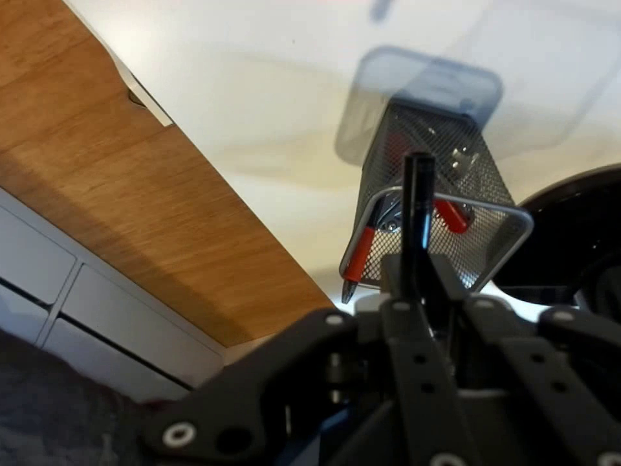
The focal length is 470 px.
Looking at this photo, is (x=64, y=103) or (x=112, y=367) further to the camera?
(x=112, y=367)

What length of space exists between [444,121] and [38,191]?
154.4 cm

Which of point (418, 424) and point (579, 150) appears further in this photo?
point (579, 150)

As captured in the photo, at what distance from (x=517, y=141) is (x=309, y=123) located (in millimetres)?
160

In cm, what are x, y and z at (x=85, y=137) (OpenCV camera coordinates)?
(-63.2, -26.8, 136.6)

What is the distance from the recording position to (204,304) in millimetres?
1989

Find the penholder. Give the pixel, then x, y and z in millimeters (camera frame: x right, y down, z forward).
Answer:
(486, 171), at (115, -41, 307)

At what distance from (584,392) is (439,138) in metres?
0.25

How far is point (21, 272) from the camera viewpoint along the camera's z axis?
58.91 inches

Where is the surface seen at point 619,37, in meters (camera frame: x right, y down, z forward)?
(0.197, -0.125, 0.295)

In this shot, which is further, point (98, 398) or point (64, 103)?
point (98, 398)

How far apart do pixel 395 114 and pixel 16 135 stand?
1.39 metres

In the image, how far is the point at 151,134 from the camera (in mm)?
1346

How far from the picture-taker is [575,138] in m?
0.35

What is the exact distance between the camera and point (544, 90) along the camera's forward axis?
326 mm

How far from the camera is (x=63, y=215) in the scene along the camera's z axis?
1.62 metres

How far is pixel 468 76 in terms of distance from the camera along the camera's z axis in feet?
1.06

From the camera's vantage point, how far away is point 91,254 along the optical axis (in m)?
1.75

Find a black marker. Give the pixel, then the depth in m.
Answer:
[417,207], 0.156 m
